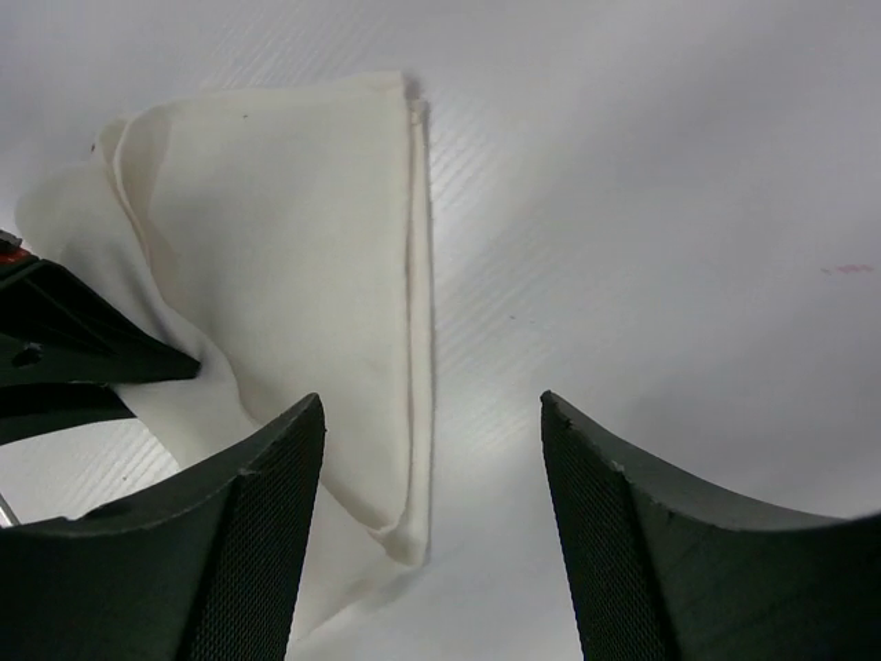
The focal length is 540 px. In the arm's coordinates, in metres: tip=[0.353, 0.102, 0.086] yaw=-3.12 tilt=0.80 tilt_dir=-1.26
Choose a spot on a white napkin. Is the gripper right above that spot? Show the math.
White napkin: pixel (249, 223)
Spot straight below the gripper: (487, 361)
Error right in the picture ≈ -0.115 m
Error up in the picture ≈ 0.060 m
Picture right, in the arm's axes = (cos(yaw), sin(yaw)) = (cos(-3.12), sin(-3.12)) = (-1.000, -0.022)
Picture up, in the arm's axes = (-sin(yaw), cos(yaw)) = (0.022, -1.000)
Move = error right × picture right + error up × picture up = -0.115 × (-1.000, -0.022) + 0.060 × (0.022, -1.000) = (0.116, -0.057) m
New position = tip + move = (0.353, 0.102) + (0.116, -0.057) = (0.469, 0.045) m
Distance to move = √(0.116² + (-0.057)²) = 0.129 m
Lined up (within 0.02 m)? 0.129 ≥ 0.02, so no
